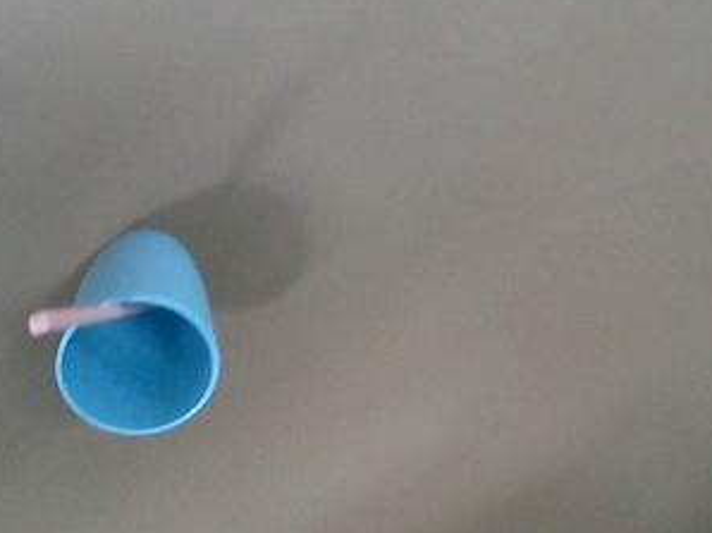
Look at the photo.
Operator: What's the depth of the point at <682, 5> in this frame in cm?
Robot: Depth: 51.9 centimeters.
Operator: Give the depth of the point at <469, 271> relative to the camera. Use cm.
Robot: About 57.6 centimeters.
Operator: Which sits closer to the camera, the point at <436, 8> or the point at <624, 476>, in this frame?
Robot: The point at <436, 8> is in front.
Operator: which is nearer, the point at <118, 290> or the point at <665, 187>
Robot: The point at <118, 290>, it seems.
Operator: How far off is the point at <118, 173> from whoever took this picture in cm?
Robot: Roughly 50.9 centimeters from the viewpoint.
